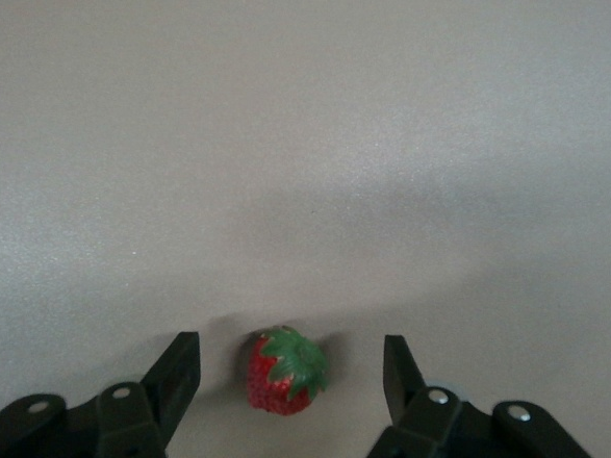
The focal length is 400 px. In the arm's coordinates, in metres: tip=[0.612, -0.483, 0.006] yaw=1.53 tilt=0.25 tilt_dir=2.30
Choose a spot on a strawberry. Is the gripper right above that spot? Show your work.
Strawberry: at (283, 371)
Going straight down, the gripper lands at: (291, 365)
Gap right in the image: about -0.005 m
Gap up in the image: about 0.003 m
Image right, in the arm's axes = (cos(yaw), sin(yaw)) = (cos(1.53), sin(1.53)) = (0.041, 0.999)
Image up, in the arm's axes = (-sin(yaw), cos(yaw)) = (-0.999, 0.041)
Move = gap right * image right + gap up * image up = -0.005 * (0.041, 0.999) + 0.003 * (-0.999, 0.041) = (-0.003, -0.005) m
Goal = tip + move = (0.612, -0.483) + (-0.003, -0.005) = (0.609, -0.488) m
Distance to move = sqrt((-0.003)^2 + (-0.005)^2) = 0.006 m
Lined up (within 0.02 m)? 0.006 < 0.02, so yes
